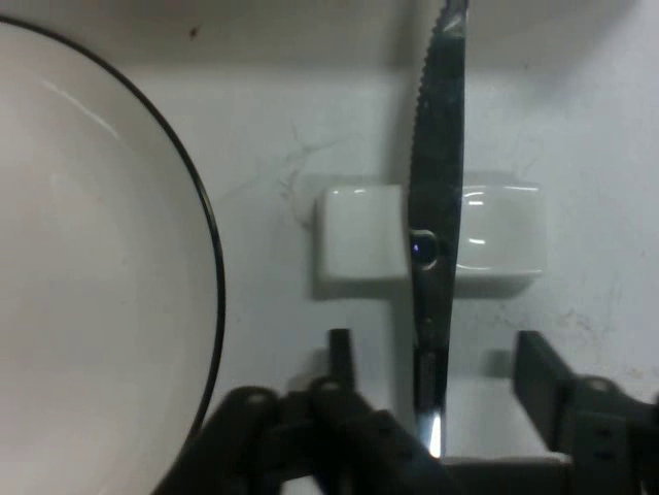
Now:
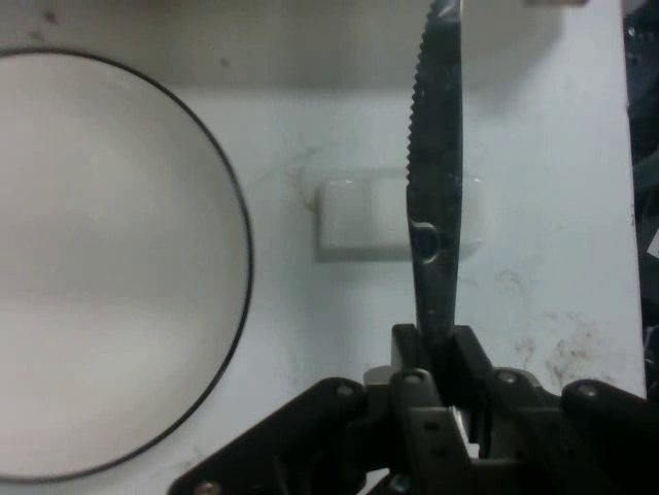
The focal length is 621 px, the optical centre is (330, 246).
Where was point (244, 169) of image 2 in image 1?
[219, 174]
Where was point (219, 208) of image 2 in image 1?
[184, 226]
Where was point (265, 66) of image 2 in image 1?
[248, 39]
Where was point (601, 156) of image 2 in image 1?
out of view
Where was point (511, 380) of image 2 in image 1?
on the gripper
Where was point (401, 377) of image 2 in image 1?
on the gripper
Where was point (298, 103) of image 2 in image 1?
[291, 87]
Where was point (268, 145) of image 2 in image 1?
[251, 143]
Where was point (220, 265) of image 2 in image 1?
[185, 302]
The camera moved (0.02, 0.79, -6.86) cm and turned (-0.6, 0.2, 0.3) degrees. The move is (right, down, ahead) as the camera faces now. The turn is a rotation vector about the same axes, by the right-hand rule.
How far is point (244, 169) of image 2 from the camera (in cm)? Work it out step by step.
Match in image 1: (219, 174)
Lens distortion: small
Corrected for the turn = (219, 174) rotated by (0.6, -0.2, -0.3) degrees = (216, 168)
Parallax in x = 216 - 244 = -28 px
Pixels from centre = 216 - 330 = -114 px
Depth = (focal length * move right - pixels from centre * move ahead) / parallax = (621 * 0.02 - (-114) * (-6.86)) / (-28) = (12.42 - 782.04) / (-28) = -769.62 / (-28) = 27.5 cm
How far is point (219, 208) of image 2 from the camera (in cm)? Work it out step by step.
Match in image 1: (184, 226)
Lens distortion: small
Corrected for the turn = (184, 226) rotated by (0.6, -0.2, -0.3) degrees = (182, 220)
Parallax in x = 182 - 219 = -37 px
Pixels from centre = 182 - 330 = -148 px
Depth = (focal length * move right - pixels from centre * move ahead) / parallax = (621 * 0.02 - (-148) * (-6.86)) / (-37) = (12.42 - 1015.28) / (-37) = -1002.86 / (-37) = 27.1 cm
